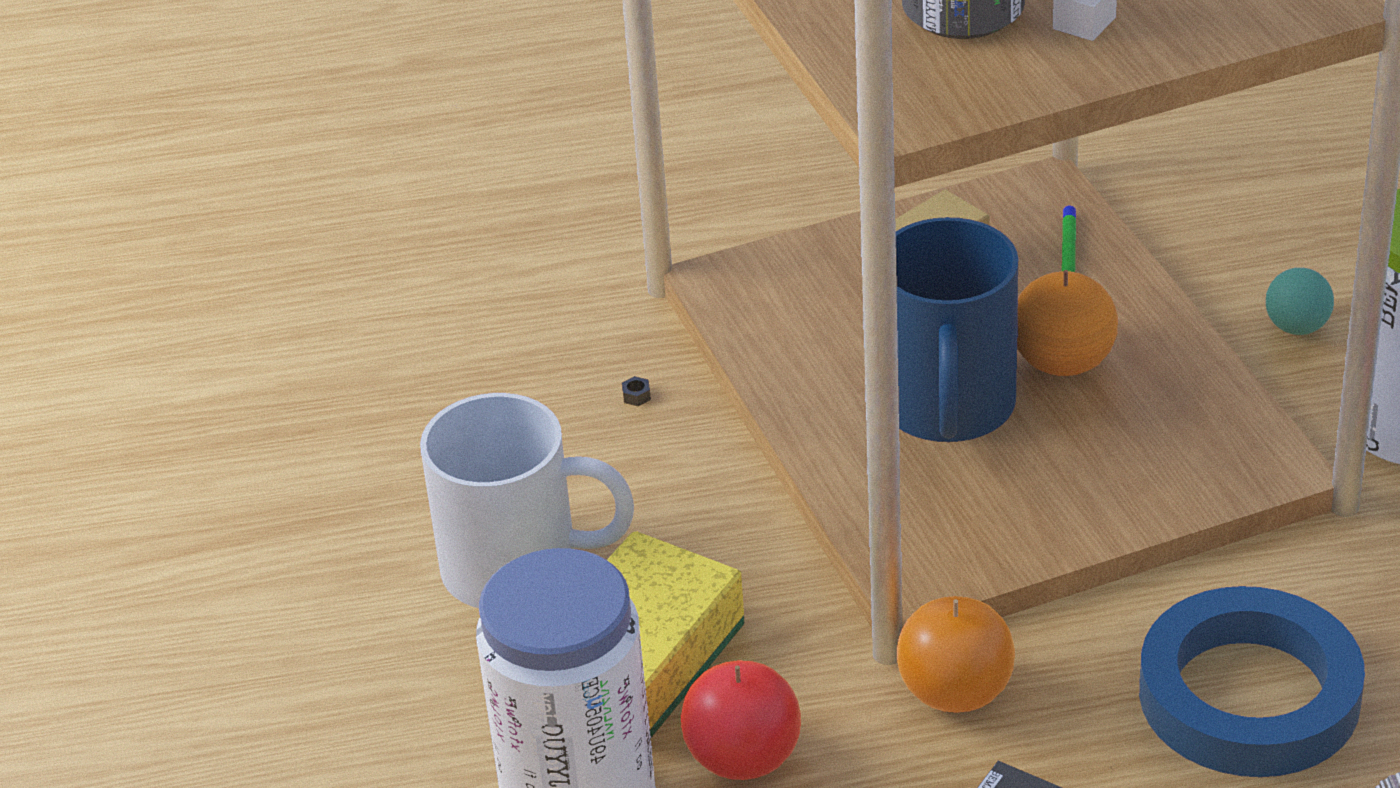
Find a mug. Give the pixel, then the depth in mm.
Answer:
[955,336], 1592 mm

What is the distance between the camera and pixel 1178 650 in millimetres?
1511

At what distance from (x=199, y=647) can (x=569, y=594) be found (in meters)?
0.292

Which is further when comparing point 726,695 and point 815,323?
point 815,323

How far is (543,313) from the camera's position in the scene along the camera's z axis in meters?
1.793

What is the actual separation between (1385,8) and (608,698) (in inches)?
19.59

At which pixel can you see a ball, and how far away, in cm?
(1299, 301), 170.9 cm

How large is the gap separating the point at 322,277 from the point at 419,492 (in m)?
0.218

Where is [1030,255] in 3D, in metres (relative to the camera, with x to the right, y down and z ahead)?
(0.201, -0.084, 1.781)

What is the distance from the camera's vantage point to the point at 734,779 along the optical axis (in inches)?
58.80

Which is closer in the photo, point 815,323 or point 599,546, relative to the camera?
point 599,546

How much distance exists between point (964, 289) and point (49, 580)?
541 mm

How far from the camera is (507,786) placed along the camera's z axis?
144.1 centimetres

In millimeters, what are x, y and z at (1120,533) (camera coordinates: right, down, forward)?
(228, 76, 1590)

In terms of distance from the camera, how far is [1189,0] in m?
1.435

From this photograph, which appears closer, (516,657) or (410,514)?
(516,657)

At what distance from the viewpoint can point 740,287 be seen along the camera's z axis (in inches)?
69.81

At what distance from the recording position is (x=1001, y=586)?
1.564 metres

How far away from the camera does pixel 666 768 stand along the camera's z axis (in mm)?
1502
